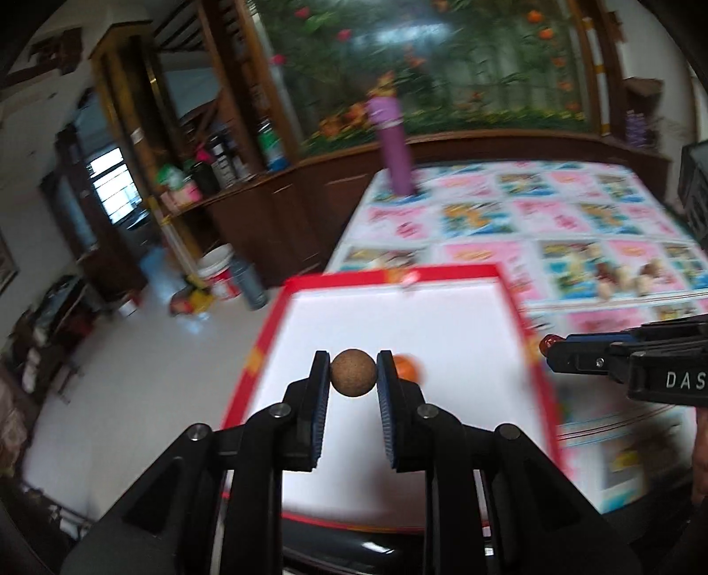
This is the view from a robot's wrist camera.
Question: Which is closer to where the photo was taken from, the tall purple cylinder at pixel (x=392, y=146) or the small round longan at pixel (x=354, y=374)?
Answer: The small round longan is nearer.

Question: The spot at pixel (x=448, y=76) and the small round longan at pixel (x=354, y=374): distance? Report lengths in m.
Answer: roughly 1.471 m

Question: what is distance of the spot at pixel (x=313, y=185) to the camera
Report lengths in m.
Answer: Somewhere near 1.431 m.

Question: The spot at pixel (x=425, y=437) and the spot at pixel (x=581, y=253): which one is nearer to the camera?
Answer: It's the spot at pixel (x=425, y=437).

